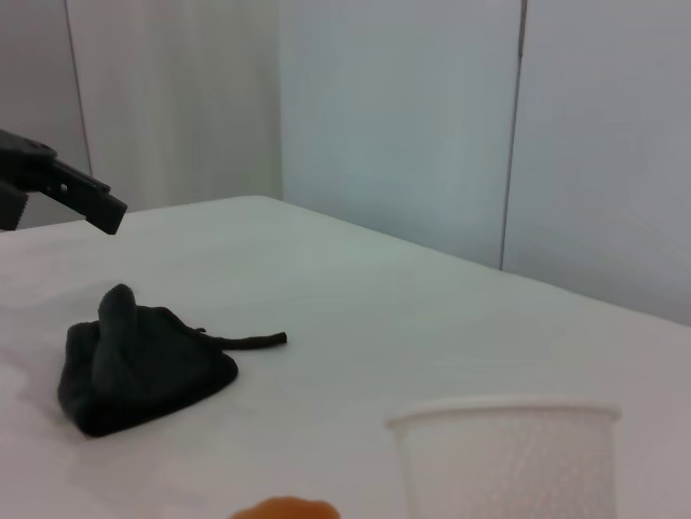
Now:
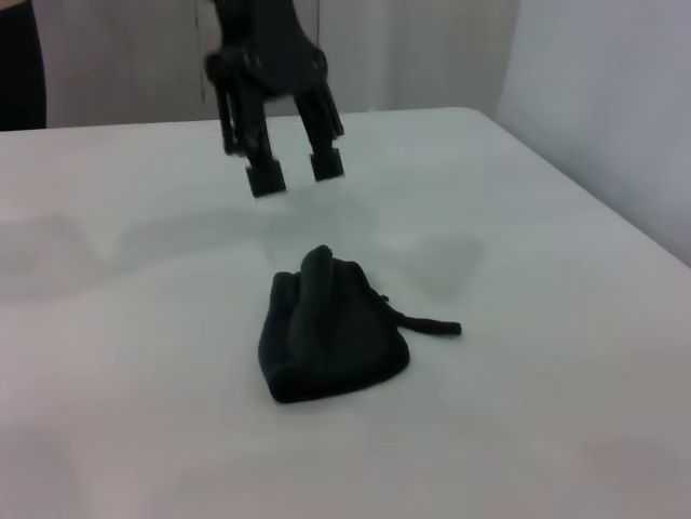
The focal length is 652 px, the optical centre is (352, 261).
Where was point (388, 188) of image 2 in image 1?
[187, 257]
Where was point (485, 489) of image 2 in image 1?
[342, 452]
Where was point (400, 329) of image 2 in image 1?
[224, 351]
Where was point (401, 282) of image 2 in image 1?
[216, 320]
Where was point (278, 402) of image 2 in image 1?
[89, 437]
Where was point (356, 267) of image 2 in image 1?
[165, 310]
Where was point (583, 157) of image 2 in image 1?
[367, 208]
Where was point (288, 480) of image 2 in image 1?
[116, 502]
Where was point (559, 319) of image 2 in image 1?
[379, 315]
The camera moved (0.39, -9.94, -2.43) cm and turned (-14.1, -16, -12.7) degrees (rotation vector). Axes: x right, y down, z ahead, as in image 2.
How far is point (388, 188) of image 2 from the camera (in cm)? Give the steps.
Match in image 1: (187, 257)
Lens distortion: small
With the camera's turn undone = (187, 257) rotated by (14.1, 16, 12.7) degrees = (392, 79)
Parallax in y = 79 − 188 = -109 px
Pixels from centre = 79 − 261 = -182 px
Depth = (focal length × move down − pixels from centre × move ahead) ÷ parallax = (652 × (-9.94) − (-182) × (-2.43)) ÷ (-109) = (-6480.88 − 442.26) ÷ (-109) = -6923.14 ÷ (-109) = 63.5 cm
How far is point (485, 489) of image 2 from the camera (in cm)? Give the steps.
Match in image 1: (342, 452)
Lens distortion: small
With the camera's turn undone = (342, 452) rotated by (14.1, 16, 12.7) degrees = (500, 303)
Parallax in y = 303 − 489 = -186 px
Pixels from centre = 303 − 261 = 42 px
Depth = (focal length × move down − pixels from centre × move ahead) ÷ parallax = (652 × (-9.94) − 42 × (-2.43)) ÷ (-186) = (-6480.88 − (-102.06)) ÷ (-186) = -6378.82 ÷ (-186) = 34.3 cm
